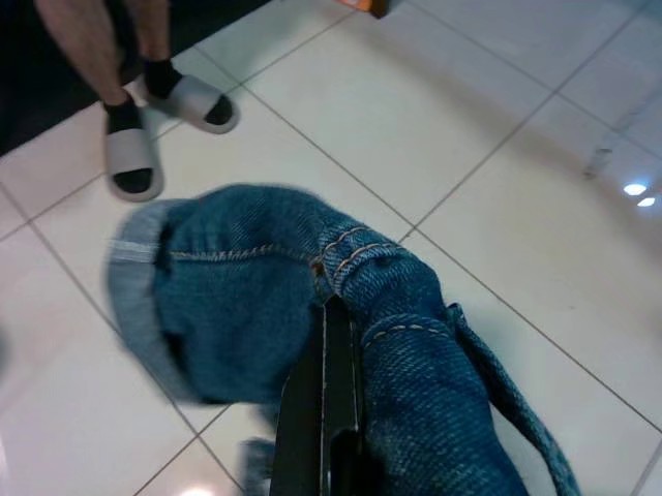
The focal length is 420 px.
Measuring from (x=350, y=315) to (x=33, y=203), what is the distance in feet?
3.22

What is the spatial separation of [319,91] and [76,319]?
27.87 inches

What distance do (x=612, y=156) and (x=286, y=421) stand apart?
114.6 centimetres

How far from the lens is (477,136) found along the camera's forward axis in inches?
38.77

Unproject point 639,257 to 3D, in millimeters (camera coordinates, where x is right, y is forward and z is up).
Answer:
(634, 888, -18)

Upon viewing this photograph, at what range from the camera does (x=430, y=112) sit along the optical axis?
39.70 inches

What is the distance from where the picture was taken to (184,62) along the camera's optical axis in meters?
1.03

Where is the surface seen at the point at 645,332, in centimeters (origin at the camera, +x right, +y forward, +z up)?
(60.1, 82.5, -16.1)

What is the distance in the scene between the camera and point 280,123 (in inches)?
38.07

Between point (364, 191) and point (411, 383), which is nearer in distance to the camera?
point (411, 383)

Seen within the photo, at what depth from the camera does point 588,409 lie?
0.76 metres

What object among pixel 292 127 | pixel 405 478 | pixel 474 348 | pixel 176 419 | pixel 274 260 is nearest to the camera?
pixel 405 478

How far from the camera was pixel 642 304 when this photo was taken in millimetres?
848

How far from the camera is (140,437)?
69.4cm

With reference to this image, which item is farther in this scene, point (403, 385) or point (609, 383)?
point (609, 383)

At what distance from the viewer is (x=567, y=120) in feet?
3.35

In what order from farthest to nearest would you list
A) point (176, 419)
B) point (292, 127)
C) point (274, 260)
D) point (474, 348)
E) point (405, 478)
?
point (292, 127) > point (176, 419) > point (274, 260) > point (474, 348) > point (405, 478)

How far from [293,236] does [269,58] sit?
105.1 cm

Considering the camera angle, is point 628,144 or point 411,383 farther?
point 628,144

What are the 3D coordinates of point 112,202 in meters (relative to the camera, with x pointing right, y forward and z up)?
(-0.455, 0.862, 0.096)

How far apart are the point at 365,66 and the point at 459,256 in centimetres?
54.3

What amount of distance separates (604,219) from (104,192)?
1.06m

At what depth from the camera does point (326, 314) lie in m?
0.09
